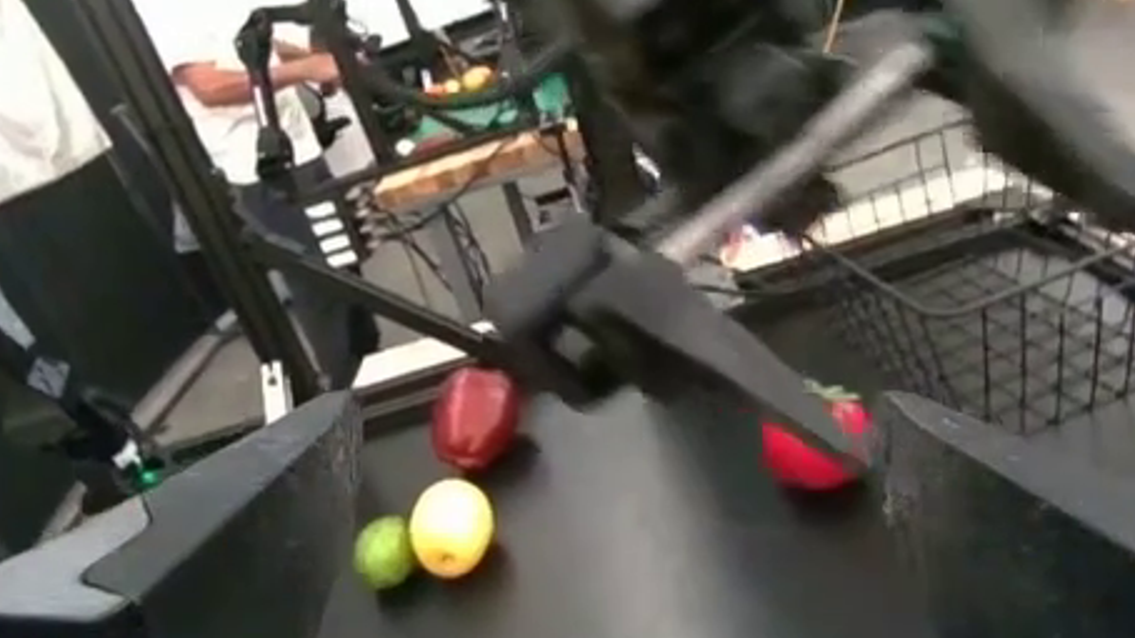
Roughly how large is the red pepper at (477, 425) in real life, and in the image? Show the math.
True size ~ 8.3 cm
Endpoints: (477, 369), (477, 469)
Size in the image = 469 - 369 = 100 px
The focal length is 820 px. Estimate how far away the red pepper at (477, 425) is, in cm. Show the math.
Distance = focal length * true size / size in the image = 820 * 8.3 / 100 = 68.1 cm
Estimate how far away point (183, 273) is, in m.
3.646
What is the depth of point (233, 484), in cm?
7.7
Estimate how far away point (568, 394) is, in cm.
23.4
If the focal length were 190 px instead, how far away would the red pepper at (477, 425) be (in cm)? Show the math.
Distance = focal length * true size / size in the image = 190 * 8.3 / 100 = 15.8 cm
